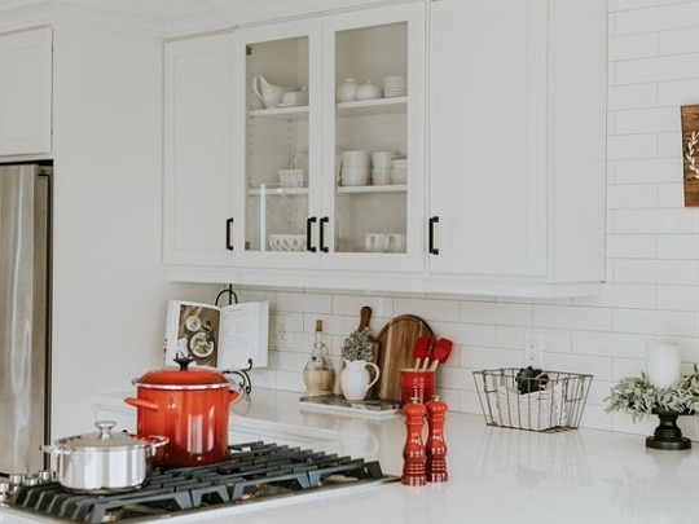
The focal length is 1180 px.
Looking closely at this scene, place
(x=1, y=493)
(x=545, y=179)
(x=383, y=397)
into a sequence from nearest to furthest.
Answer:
(x=1, y=493)
(x=545, y=179)
(x=383, y=397)

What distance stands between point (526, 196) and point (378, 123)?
607mm

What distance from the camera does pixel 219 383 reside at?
268cm

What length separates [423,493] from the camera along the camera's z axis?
8.62 feet

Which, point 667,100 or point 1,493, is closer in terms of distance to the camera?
point 1,493

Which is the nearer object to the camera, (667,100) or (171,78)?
(667,100)

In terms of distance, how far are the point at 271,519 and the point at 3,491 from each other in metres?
0.59

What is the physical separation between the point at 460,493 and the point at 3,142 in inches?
97.5

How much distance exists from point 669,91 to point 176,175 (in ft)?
6.22

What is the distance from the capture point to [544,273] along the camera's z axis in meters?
3.33

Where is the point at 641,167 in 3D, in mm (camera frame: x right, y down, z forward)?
(867, -281, 3498)

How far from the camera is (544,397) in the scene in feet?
11.5

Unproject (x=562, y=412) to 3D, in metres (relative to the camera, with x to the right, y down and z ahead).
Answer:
(0.65, 0.46, 3.58)

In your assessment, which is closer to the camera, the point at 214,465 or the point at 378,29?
the point at 214,465

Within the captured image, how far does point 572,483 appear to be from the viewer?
9.18 ft

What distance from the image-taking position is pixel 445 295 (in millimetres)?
3984

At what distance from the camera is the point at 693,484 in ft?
9.16

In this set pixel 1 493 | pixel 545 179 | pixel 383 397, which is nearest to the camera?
pixel 1 493

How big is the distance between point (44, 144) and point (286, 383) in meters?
1.27

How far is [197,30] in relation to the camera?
437 cm

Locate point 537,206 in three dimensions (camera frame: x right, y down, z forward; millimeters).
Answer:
(536, -158, 3347)

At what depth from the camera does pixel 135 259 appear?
14.5 feet

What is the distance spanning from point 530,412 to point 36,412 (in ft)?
5.80
